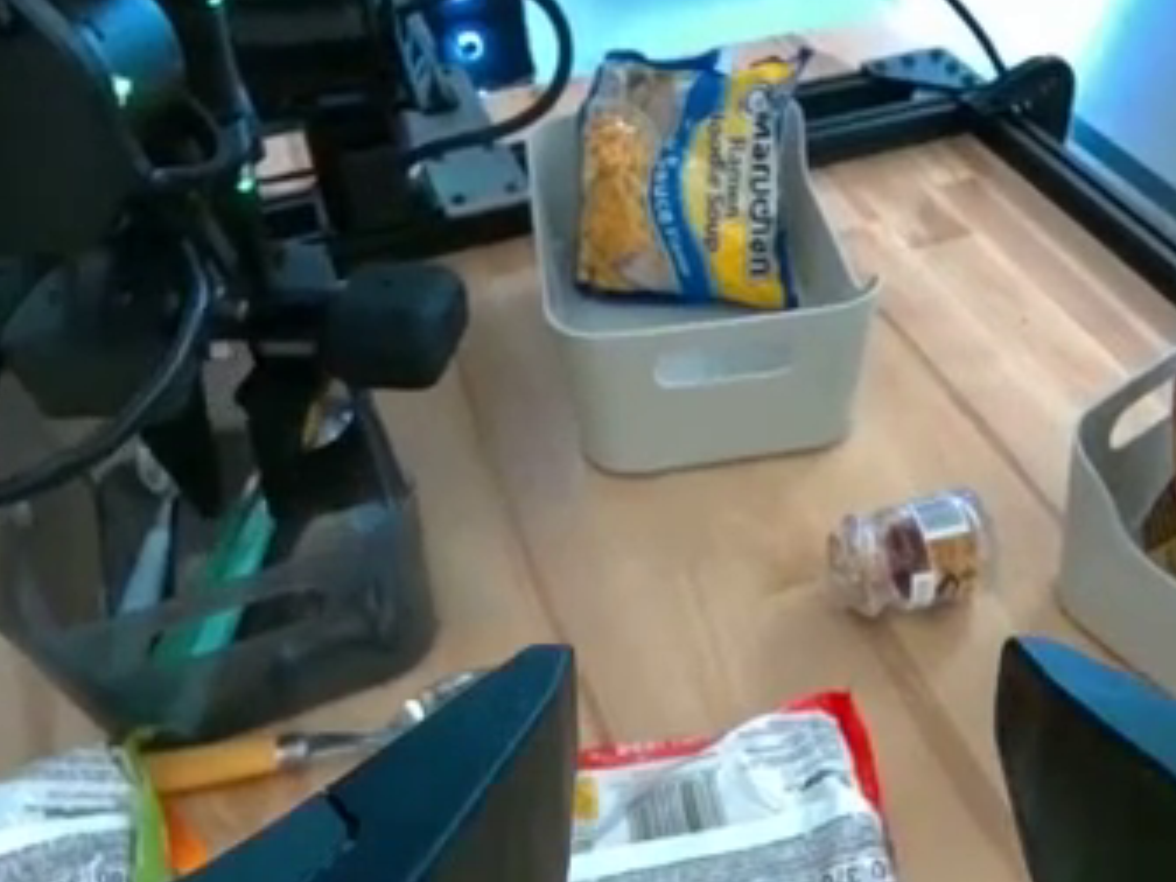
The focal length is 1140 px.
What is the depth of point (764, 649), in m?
0.43
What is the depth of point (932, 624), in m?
0.44
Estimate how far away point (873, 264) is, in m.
0.61
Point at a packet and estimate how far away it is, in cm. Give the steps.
Position in the image: (691, 127)
Endpoints: (685, 297), (692, 59)
Size in pixels = √((692 − 685)² + (297 − 59)²) = 238 px
Physical size ≈ 11.4 cm
Distance = focal length × physical size / size in pixels = 1140 × 11.4 / 238 = 54.6 cm
